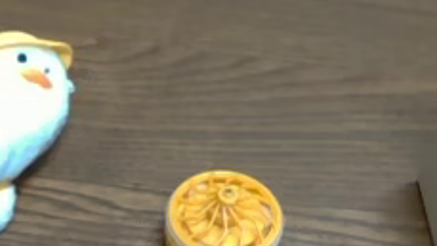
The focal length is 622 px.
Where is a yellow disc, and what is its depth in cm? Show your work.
Position in the image: (222, 231)
Edges: (165, 224), (279, 236)
Apparent size = sqrt((279 - 165)^2 + (236 - 224)^2) = 115 px
Real size ≈ 4.9 cm
Depth = focal length * real size / apparent size = 622 * 4.9 / 115 = 26.5 cm
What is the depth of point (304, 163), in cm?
33.6
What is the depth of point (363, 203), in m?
0.319
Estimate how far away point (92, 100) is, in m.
0.355
